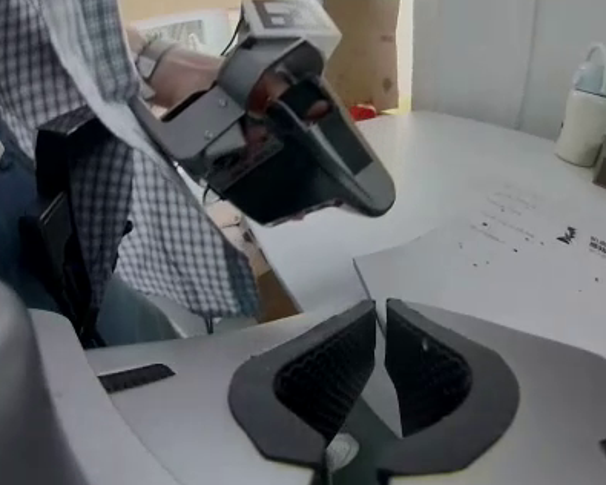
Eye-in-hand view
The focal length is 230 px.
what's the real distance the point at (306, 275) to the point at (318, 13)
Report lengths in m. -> 0.214 m.
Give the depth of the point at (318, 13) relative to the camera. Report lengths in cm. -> 12.8 cm.
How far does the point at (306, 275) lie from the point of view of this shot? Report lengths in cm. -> 20.0 cm.
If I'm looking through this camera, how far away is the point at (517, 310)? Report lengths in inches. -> 4.5 in.
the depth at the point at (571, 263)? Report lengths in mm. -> 111 mm.
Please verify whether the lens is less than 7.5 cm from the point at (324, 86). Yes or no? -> No.
